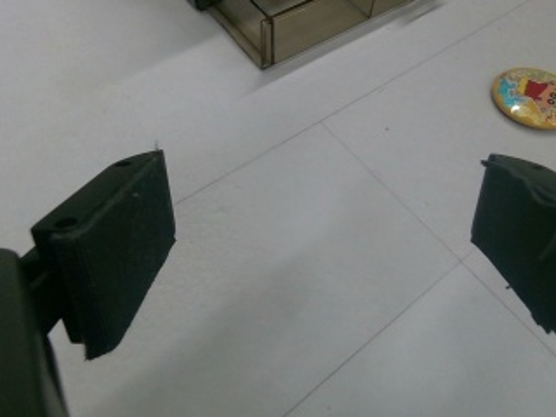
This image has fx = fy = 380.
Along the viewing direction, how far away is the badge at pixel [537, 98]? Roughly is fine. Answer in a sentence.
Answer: The camera sees the badge at pixel [537, 98] at a depth of 186 mm.
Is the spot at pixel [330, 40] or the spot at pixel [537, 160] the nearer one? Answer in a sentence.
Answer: Of the spot at pixel [330, 40] and the spot at pixel [537, 160], the one in front from the camera's view is the spot at pixel [537, 160].
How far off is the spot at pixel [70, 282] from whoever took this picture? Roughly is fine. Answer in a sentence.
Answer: The range from the camera to the spot at pixel [70, 282] is 68 mm.
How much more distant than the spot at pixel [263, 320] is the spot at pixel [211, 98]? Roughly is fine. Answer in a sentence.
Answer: The spot at pixel [211, 98] sits deeper in the scene than the spot at pixel [263, 320], by 55 mm.
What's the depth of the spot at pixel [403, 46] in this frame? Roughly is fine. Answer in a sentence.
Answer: In camera coordinates, the spot at pixel [403, 46] has a depth of 214 mm.
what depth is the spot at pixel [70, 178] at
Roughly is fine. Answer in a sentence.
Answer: The z-distance from the camera to the spot at pixel [70, 178] is 172 mm.
